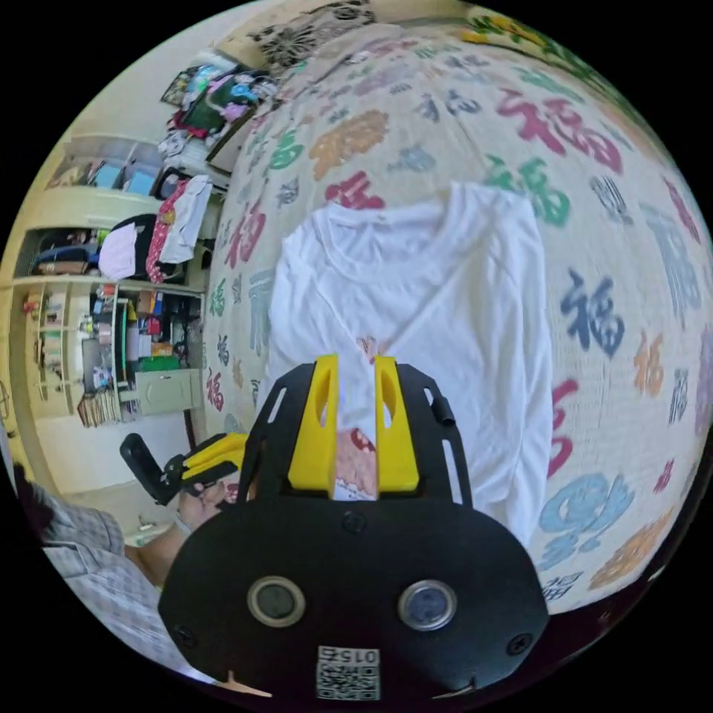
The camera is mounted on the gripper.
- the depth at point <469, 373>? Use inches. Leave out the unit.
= 7.4
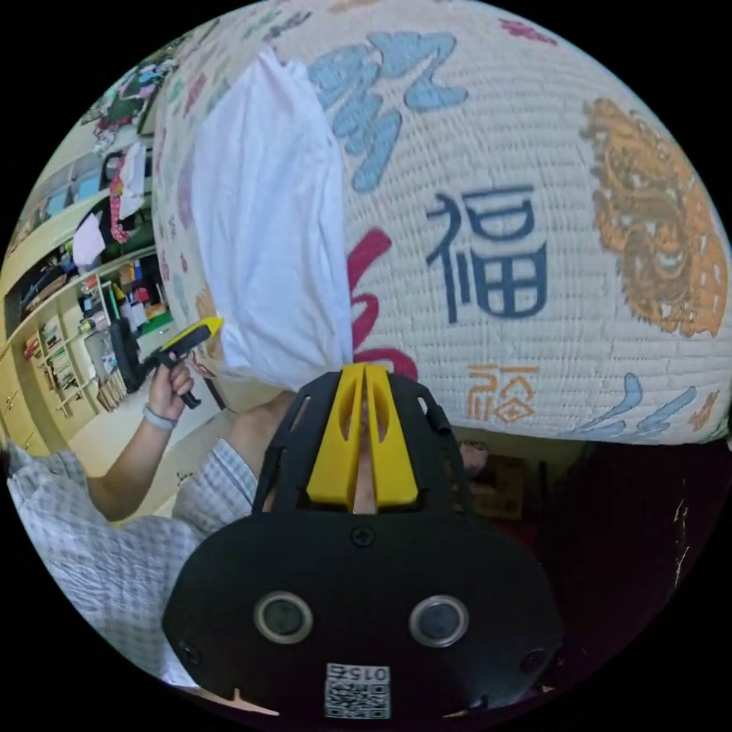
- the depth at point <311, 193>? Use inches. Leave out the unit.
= 5.4
